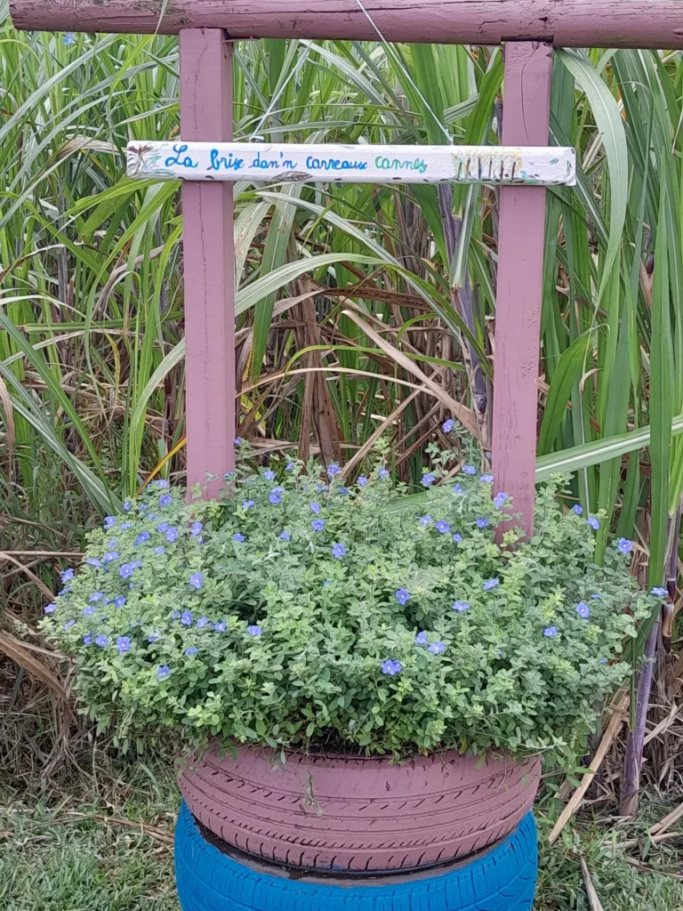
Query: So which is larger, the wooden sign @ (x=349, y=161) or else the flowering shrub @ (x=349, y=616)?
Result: The flowering shrub.
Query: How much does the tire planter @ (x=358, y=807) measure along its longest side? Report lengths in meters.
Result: 0.56 m.
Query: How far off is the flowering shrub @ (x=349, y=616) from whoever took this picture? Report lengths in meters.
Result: 2.41 m.
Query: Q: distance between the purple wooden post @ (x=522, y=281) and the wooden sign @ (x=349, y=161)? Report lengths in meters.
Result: 0.37 m.
